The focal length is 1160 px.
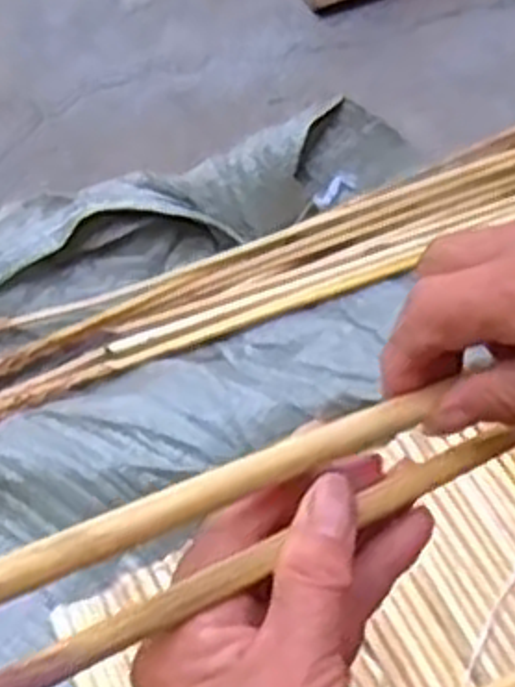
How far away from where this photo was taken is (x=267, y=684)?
0.999 ft

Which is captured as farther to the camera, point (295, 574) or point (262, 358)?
point (262, 358)

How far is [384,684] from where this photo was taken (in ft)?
1.938

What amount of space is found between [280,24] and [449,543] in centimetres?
40.3

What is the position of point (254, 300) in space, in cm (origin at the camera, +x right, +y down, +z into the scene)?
(-0.1, -2.6, 70.4)

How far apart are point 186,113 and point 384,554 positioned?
0.492 meters

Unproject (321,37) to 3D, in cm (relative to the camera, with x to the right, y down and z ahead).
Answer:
(4.6, -21.9, 81.6)

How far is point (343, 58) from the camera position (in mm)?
805

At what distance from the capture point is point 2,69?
82.5 cm

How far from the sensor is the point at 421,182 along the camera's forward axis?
2.368ft

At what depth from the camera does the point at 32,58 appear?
831 millimetres

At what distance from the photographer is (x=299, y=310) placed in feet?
2.315

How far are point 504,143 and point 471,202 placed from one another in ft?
0.191

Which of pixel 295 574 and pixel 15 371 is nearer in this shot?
pixel 295 574

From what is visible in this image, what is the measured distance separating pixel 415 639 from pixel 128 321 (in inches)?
9.61

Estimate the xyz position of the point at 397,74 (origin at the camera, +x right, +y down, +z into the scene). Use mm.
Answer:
(98, -189, 800)

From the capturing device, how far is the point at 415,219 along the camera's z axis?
0.717 m

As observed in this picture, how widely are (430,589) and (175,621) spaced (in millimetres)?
316

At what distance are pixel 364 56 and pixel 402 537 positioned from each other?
0.516m

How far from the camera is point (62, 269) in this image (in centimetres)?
71.7
